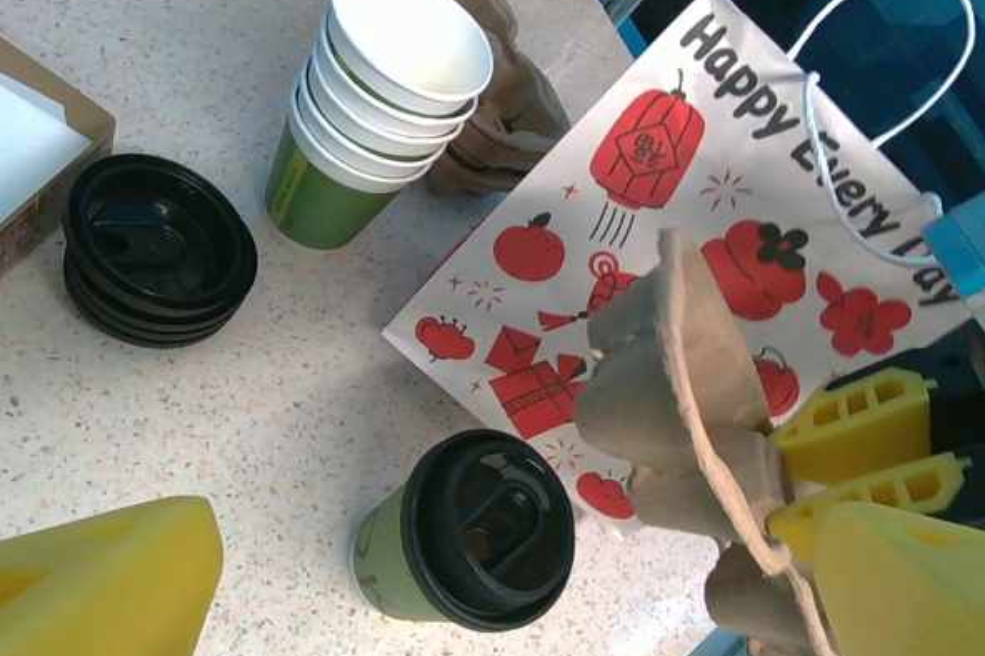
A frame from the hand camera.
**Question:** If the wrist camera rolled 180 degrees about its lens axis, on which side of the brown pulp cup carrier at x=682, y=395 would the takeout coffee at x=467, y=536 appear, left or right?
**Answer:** right

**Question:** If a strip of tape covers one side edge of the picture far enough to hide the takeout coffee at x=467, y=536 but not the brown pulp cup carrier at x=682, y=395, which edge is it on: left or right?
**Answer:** left

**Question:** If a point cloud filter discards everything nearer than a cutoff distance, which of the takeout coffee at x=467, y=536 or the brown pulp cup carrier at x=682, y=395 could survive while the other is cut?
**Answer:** the takeout coffee

